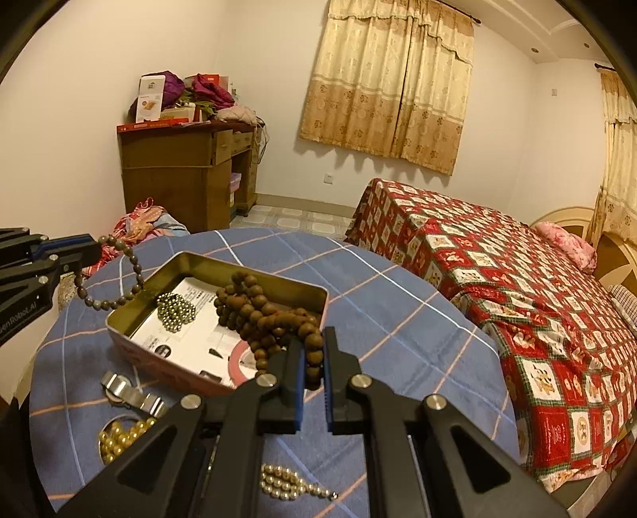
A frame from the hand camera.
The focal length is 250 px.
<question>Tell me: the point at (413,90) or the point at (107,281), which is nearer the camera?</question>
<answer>The point at (107,281).</answer>
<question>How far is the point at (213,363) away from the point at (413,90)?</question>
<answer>238 centimetres.</answer>
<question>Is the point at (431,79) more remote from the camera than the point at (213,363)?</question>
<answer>Yep.</answer>
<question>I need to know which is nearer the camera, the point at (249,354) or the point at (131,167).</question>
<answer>The point at (249,354).</answer>
